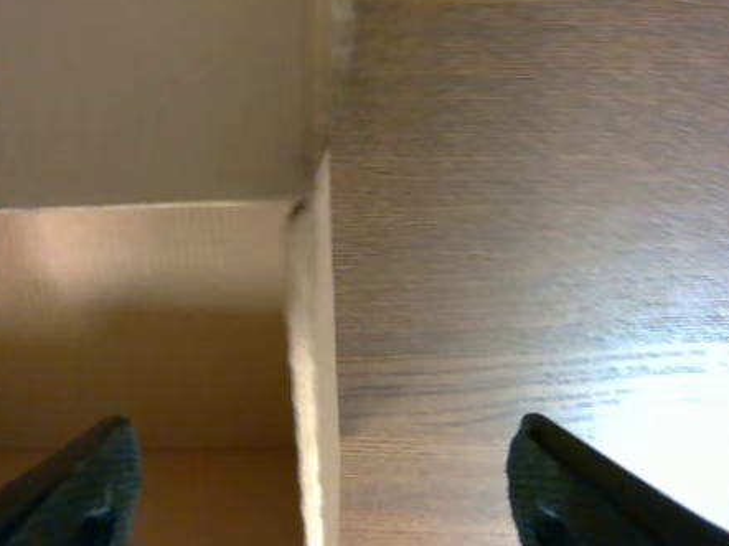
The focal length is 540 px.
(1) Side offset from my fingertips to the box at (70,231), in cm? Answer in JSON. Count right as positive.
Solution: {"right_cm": -10.7}
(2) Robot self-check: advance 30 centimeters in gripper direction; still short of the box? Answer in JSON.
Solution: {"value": false}
